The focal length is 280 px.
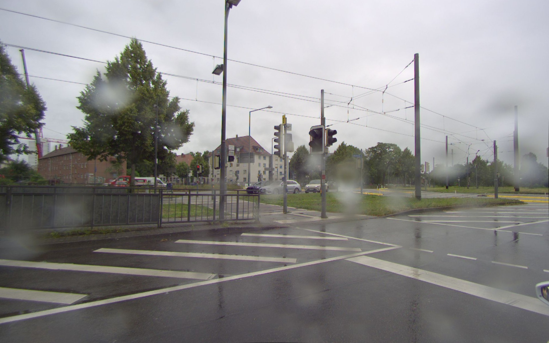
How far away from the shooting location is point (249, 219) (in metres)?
8.67

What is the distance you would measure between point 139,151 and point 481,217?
92.8 feet

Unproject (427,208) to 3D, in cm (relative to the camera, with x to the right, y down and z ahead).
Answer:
(641, 144, 1194)

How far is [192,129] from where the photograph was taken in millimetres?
29405

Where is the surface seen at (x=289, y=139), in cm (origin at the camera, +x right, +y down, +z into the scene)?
(56, -144, 1246)

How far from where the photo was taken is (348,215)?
10179 mm

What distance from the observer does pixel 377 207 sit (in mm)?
11464

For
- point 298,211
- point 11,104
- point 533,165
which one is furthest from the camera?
point 533,165

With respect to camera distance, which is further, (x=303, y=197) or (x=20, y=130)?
(x=20, y=130)

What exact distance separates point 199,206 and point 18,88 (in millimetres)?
21371

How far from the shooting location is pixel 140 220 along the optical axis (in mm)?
6863

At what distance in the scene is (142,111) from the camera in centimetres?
2506

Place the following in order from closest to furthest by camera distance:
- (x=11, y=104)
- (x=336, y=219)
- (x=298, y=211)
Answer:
1. (x=336, y=219)
2. (x=298, y=211)
3. (x=11, y=104)

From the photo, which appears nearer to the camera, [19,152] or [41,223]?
[41,223]

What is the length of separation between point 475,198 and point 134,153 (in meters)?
28.3

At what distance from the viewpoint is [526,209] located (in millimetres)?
12149

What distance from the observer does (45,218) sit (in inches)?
234

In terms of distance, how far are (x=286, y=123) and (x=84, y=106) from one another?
22211 millimetres

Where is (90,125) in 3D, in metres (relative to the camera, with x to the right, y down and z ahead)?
(-17.74, -4.39, 26.88)

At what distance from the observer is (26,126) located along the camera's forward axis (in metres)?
25.4

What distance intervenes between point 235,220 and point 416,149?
510 inches

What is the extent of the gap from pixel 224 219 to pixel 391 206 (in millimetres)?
6974
